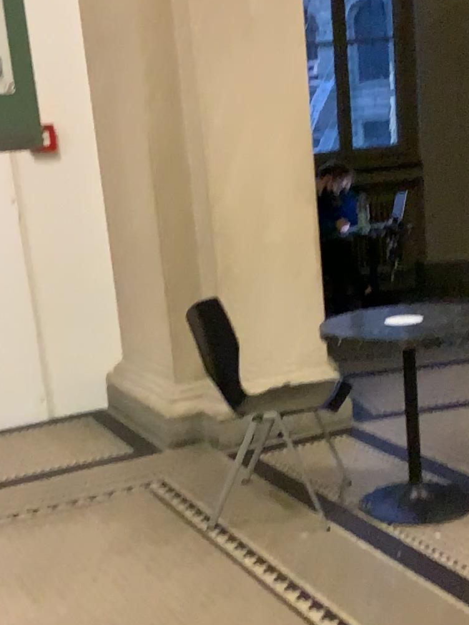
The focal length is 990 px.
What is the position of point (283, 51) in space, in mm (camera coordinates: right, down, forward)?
(226, -1187, 4603)

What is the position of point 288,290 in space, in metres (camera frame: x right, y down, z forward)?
(0.26, -0.11, 4.75)

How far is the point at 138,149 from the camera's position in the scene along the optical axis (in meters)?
4.68

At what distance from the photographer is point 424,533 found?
11.1 ft

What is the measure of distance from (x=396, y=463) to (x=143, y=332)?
1.50 meters

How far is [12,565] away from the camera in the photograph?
343 centimetres

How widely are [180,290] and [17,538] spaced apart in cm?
157

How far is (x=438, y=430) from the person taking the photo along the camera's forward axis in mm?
4475

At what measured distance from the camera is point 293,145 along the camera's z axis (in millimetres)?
4688

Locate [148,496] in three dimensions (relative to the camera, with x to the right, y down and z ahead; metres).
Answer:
(-0.35, 0.75, 4.02)

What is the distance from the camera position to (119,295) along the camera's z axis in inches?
197

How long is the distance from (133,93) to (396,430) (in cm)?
195

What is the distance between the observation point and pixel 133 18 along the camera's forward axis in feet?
14.9

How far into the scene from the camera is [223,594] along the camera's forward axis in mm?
3080

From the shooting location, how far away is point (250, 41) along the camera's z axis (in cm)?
453
